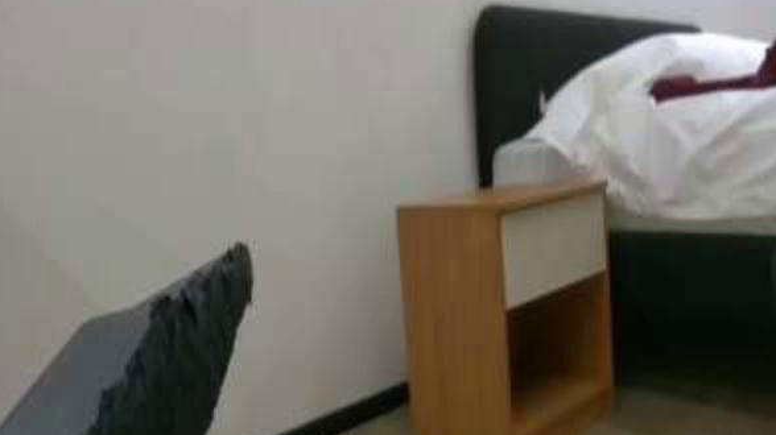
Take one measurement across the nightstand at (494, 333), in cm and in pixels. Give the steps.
Real size ≈ 49.3 cm
Opposite edges: (406, 339), (609, 326)
Size in the image = √((609 − 406)² + (339 − 326)²) = 203 px
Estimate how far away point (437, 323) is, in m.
1.447
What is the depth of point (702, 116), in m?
1.471
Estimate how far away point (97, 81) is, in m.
1.269
